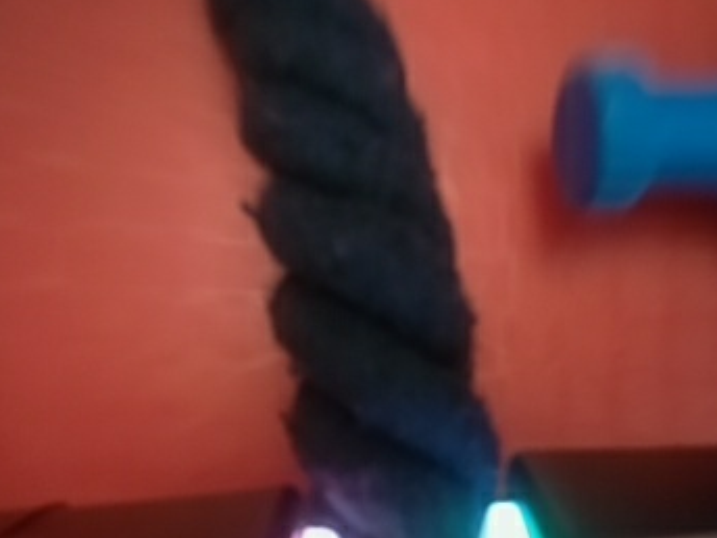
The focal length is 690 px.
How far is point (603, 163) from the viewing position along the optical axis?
80 mm

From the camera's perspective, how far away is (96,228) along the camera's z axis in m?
0.10

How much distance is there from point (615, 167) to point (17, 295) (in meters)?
0.08

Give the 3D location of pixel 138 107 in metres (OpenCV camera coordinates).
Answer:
(-0.031, -0.023, 0.100)

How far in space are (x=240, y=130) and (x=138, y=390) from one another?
39mm

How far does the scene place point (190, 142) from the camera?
0.10m

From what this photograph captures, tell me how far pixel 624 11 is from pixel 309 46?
50 millimetres

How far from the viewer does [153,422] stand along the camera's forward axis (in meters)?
0.10

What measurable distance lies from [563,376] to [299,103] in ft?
0.17

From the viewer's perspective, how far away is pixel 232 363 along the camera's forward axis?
96mm

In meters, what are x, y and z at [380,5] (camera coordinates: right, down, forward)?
(0.003, -0.038, 0.101)

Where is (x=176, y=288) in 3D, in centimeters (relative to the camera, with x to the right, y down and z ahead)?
(-2.5, 0.3, 9.7)

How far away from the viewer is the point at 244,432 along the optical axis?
0.10 metres

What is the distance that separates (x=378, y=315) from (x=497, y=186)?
1.12 inches

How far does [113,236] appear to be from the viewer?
9.8 cm

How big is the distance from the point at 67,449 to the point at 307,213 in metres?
0.05

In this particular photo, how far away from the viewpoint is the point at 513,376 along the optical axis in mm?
97

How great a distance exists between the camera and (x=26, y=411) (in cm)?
9.5
